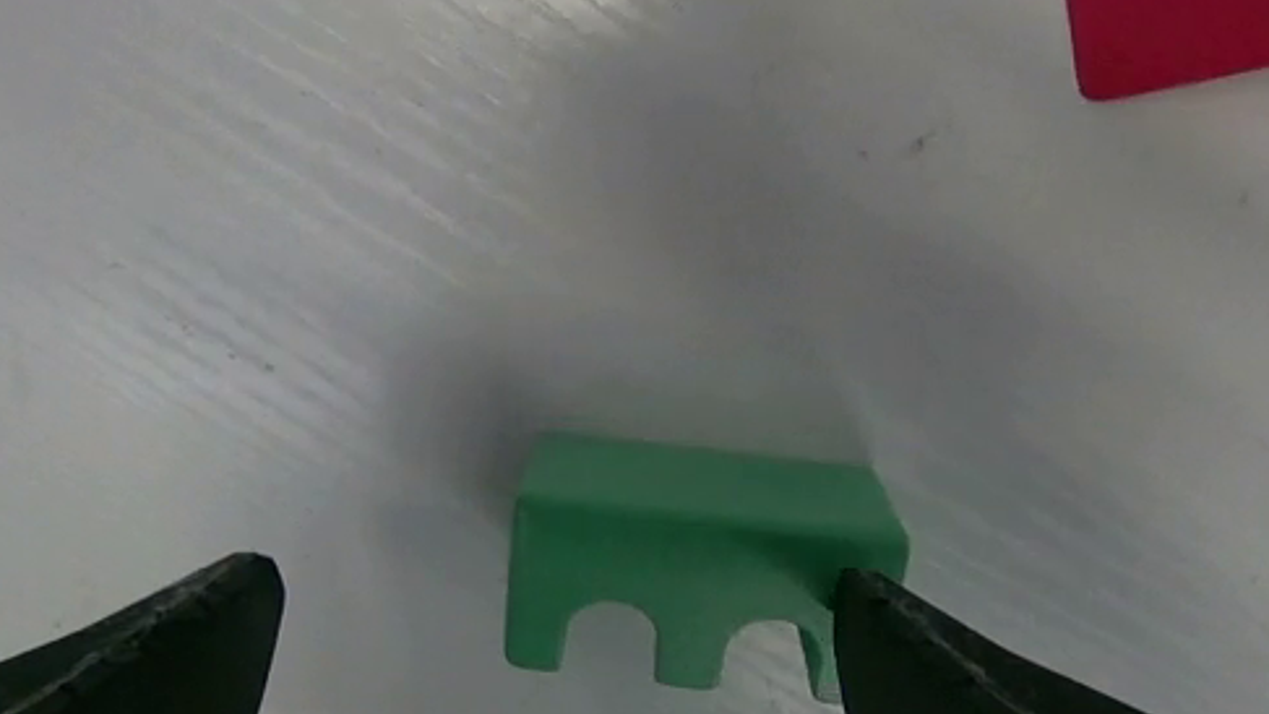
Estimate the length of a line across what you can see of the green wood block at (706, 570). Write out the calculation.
Physical span ≈ 3.9 cm
Edges: (694, 685), (720, 452)
Span in pixels = √((720 - 694)² + (685 - 452)²) = 234 px
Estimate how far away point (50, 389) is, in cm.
18.1
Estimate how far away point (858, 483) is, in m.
0.168
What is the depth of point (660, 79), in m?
0.157
